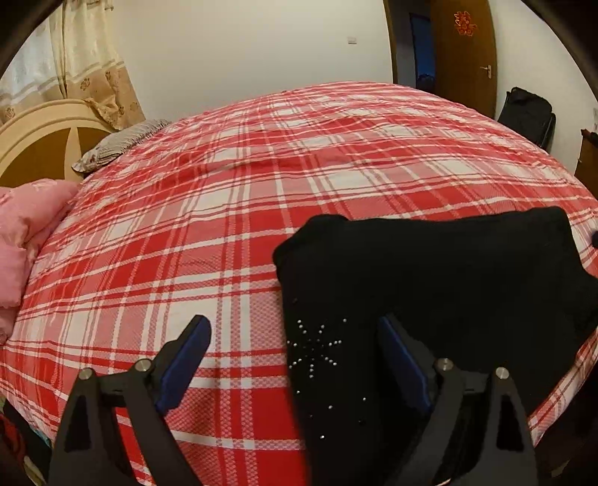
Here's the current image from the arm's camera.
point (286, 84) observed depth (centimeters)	162.1
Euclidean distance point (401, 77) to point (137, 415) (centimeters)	450.4
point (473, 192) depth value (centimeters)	20.2
